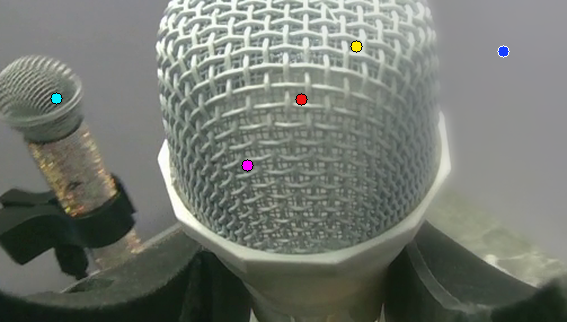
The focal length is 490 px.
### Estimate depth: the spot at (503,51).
Somewhere near 668 mm.

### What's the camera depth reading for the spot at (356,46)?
The spot at (356,46) sits about 67 mm away.

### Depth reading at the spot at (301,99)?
67 mm.

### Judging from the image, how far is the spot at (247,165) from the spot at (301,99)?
~13 mm

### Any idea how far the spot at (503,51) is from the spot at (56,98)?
Approximately 585 mm.

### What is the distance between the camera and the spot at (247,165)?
Approximately 72 mm.

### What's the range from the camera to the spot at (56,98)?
Estimated at 327 mm.

